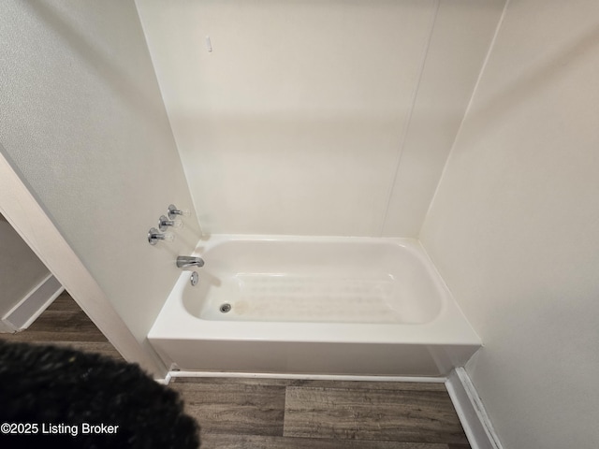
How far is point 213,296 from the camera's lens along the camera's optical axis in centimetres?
135

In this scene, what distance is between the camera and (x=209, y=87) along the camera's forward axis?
0.98 m

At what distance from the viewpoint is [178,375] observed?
106 cm

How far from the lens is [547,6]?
0.65 meters

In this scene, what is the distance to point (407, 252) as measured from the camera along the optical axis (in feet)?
4.38

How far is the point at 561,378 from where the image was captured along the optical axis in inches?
23.9

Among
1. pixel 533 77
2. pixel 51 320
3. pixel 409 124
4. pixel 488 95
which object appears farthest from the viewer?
pixel 51 320

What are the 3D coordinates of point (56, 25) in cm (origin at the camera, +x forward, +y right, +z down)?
(56, -56, -46)

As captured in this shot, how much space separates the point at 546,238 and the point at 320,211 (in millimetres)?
871

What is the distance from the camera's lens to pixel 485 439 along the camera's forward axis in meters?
0.84

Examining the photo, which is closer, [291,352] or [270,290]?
[291,352]

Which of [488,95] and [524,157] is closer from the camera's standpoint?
[524,157]

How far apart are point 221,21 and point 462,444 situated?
177 centimetres

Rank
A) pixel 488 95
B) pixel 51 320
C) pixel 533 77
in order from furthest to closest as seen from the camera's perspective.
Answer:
pixel 51 320, pixel 488 95, pixel 533 77

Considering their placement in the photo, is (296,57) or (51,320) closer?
(296,57)

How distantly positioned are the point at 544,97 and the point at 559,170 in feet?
0.70

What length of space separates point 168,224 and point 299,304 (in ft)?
2.53

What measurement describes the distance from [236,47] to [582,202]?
3.73 feet

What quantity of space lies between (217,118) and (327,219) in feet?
2.39

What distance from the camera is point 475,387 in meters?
0.92

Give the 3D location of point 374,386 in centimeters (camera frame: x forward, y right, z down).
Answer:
(103, 32, 69)

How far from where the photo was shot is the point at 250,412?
96cm

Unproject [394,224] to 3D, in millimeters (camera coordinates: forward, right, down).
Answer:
(1345, 529, 3)
